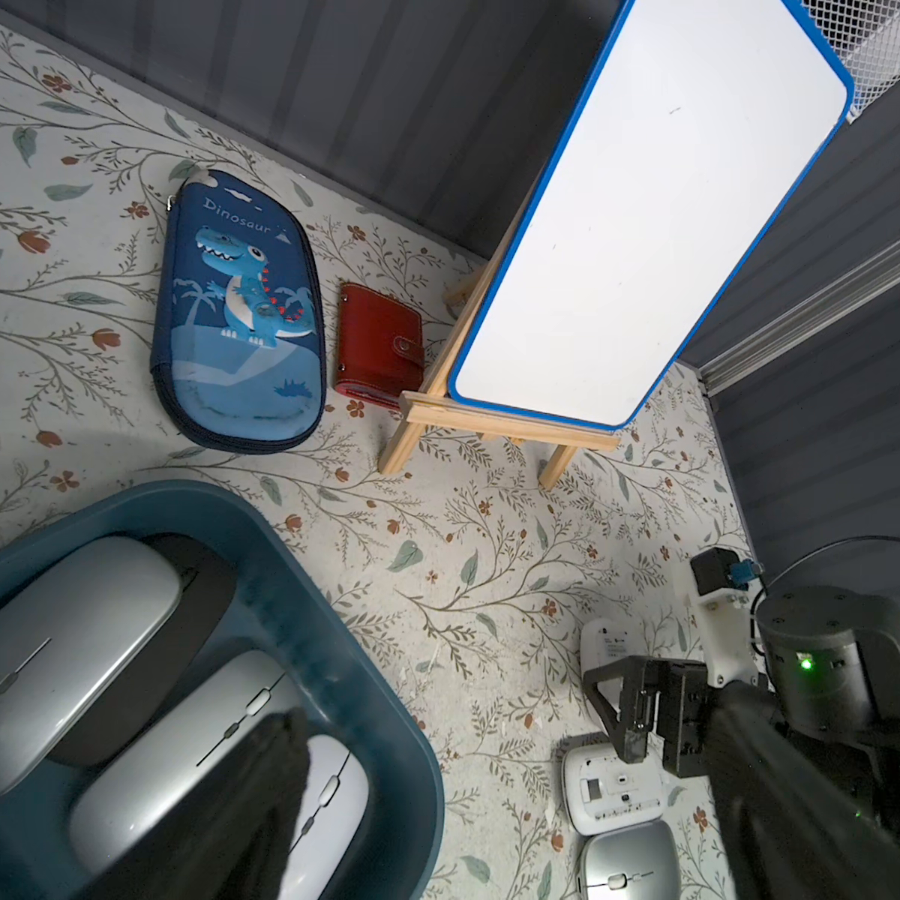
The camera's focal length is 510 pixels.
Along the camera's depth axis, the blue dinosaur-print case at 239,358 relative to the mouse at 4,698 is farther.
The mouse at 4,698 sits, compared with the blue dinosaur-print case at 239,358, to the left in the photo.
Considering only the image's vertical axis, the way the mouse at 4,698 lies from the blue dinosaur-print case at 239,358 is down.
